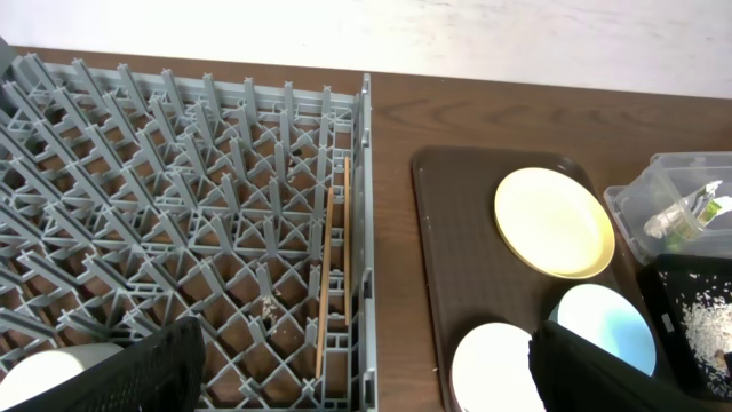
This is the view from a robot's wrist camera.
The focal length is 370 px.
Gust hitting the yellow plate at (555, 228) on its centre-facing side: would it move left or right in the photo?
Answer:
right
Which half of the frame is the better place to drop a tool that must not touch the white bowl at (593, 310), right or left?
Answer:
left
